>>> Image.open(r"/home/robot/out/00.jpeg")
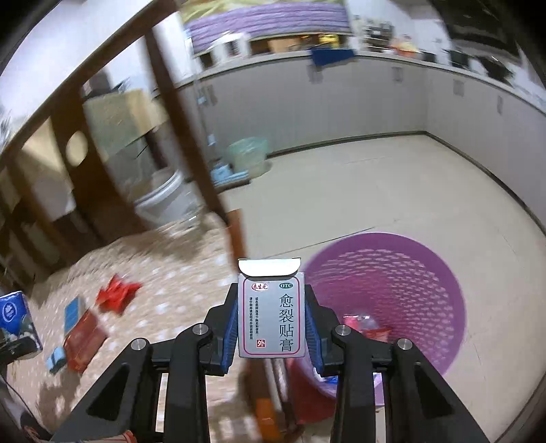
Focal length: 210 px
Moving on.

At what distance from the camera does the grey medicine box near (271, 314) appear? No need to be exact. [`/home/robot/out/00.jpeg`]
0.10 m

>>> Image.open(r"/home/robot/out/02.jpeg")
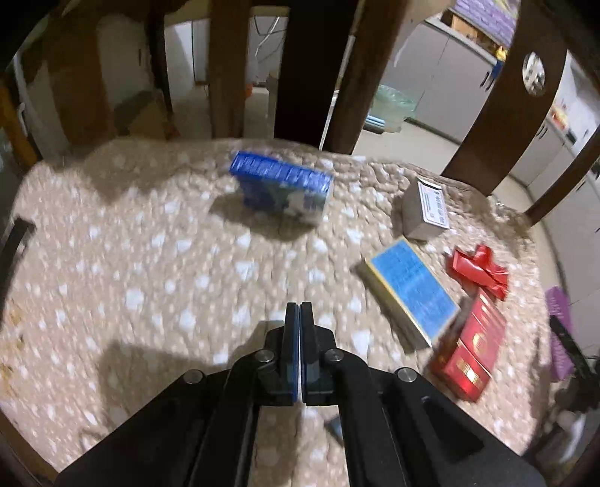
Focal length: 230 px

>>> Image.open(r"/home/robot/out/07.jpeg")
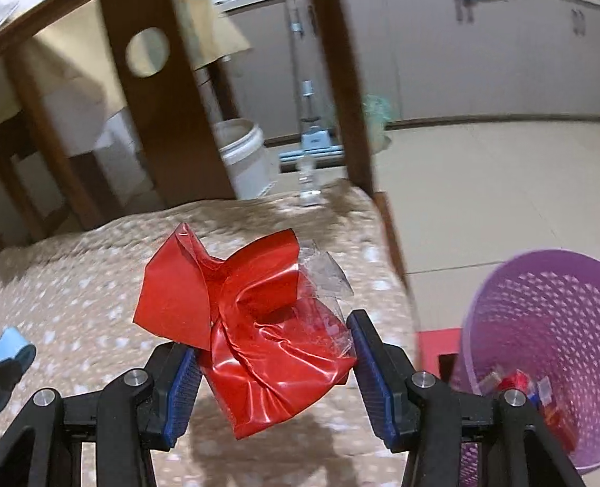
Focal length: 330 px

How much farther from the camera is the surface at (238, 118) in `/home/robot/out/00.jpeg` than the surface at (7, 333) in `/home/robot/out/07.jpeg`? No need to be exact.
1.09 m

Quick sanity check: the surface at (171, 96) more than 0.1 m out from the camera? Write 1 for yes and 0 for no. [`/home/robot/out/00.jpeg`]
1

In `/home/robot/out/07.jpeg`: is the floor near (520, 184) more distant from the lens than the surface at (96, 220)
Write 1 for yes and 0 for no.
1

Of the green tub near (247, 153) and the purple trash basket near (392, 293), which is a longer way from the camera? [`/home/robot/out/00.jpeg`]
the green tub

